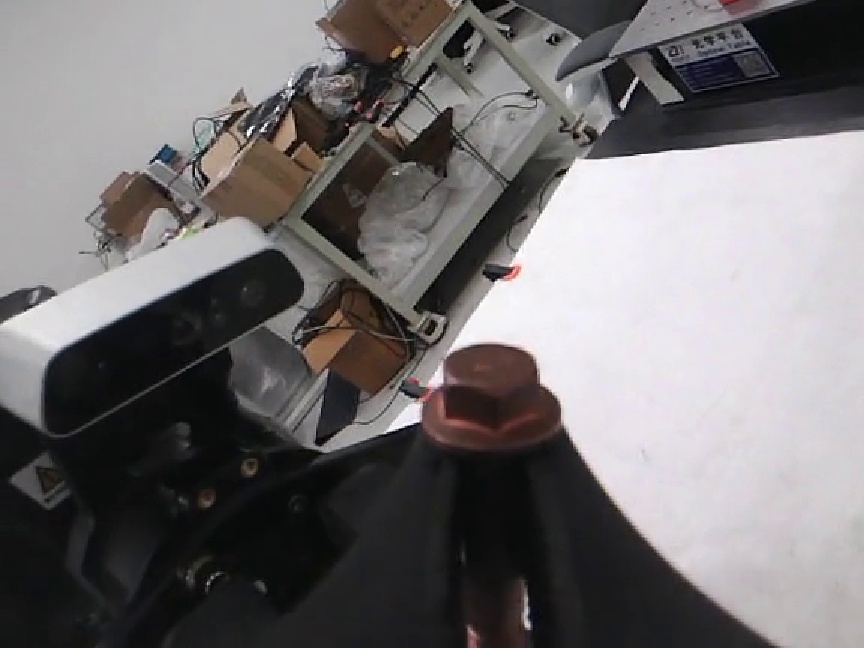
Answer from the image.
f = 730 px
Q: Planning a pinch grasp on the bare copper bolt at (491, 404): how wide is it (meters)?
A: 0.018
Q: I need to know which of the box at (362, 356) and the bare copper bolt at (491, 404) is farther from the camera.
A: box
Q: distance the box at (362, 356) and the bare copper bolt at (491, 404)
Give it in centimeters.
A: 240.7
